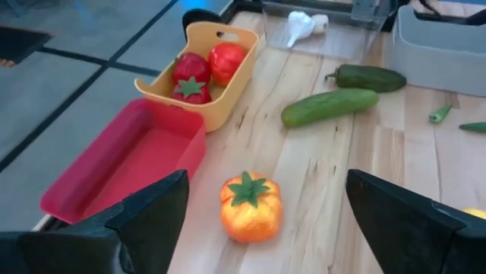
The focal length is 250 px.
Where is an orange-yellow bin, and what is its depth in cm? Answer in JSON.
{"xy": [203, 39], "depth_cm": 47.6}
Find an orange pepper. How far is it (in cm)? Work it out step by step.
Pixel: (252, 208)
Edge pixels: (251, 172), (251, 242)
Span in pixels = 242 - 172 = 70 px
Real span ~ 7.7 cm
Distance = focal length * real span / span in pixels = 250 * 7.7 / 70 = 27.5 cm
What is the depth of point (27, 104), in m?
1.687
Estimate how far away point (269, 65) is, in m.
0.504
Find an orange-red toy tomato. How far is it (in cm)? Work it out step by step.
Pixel: (228, 53)
Edge pixels: (213, 76), (234, 43)
Span in pixels = sqrt((234 - 213)**2 + (76 - 43)**2) = 39 px
Real span ~ 7.1 cm
Distance = focal length * real span / span in pixels = 250 * 7.1 / 39 = 45.5 cm
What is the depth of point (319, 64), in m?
0.500
